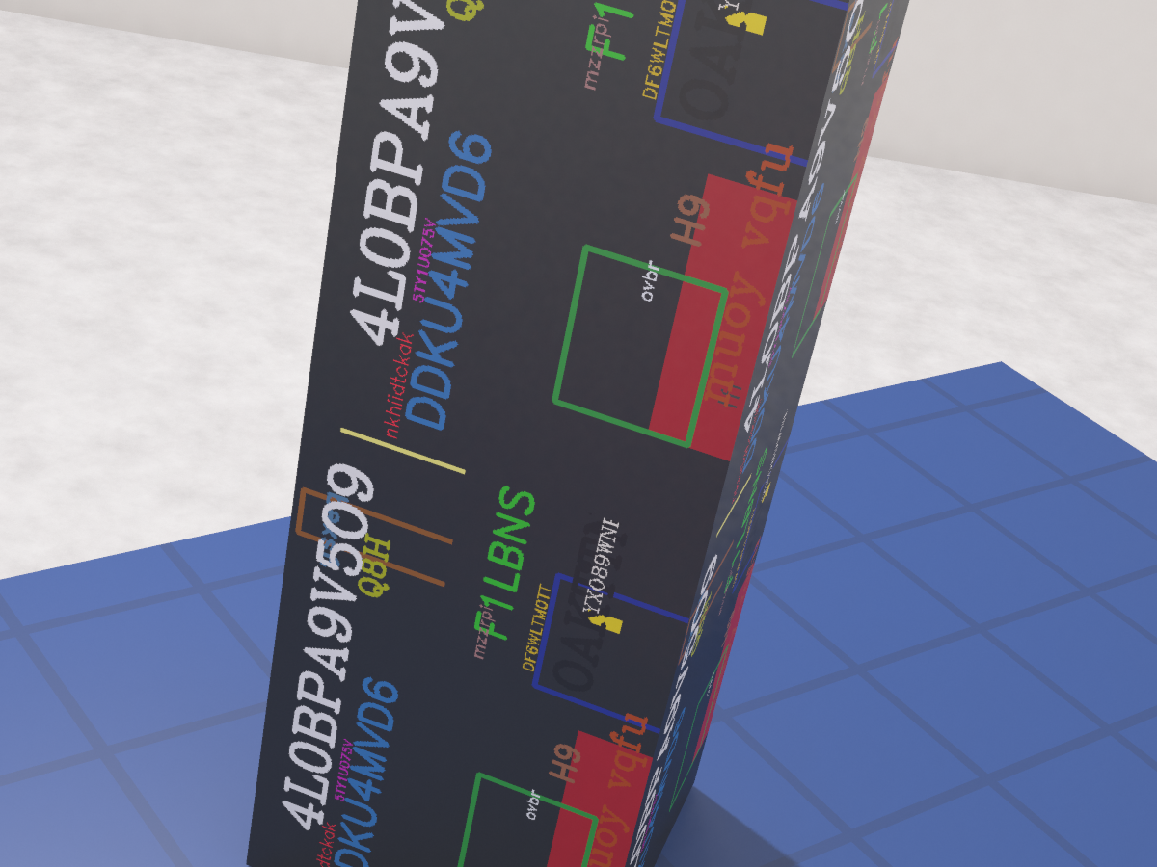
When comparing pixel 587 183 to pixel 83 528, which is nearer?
pixel 587 183

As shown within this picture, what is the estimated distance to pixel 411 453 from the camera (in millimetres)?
300

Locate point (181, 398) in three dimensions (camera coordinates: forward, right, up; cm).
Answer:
(209.3, -43.4, 3.9)

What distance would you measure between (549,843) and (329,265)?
106 mm

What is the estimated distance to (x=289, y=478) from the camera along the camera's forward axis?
1.99m

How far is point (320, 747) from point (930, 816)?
13.9cm

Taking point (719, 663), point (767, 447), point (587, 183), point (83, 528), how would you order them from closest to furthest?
point (587, 183), point (767, 447), point (719, 663), point (83, 528)

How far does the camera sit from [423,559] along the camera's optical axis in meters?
0.31

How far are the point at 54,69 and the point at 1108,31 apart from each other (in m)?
1.65

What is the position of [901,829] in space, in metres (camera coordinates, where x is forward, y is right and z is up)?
(0.395, 0.067, -0.082)

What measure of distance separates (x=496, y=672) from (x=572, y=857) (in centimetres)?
3.7

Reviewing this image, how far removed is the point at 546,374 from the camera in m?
0.29

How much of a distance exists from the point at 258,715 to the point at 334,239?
136 millimetres

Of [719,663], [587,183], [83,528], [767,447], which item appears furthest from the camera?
[83,528]

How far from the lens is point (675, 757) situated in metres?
0.34

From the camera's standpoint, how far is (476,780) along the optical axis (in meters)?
0.32

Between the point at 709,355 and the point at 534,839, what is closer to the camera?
the point at 709,355

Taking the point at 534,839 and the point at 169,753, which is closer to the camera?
the point at 534,839

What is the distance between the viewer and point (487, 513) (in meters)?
0.30

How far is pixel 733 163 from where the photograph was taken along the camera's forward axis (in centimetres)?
26.2

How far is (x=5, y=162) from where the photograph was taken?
2535 mm

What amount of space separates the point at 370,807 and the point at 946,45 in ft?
9.51

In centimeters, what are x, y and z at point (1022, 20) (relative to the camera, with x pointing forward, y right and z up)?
(306.0, 71.1, 66.1)
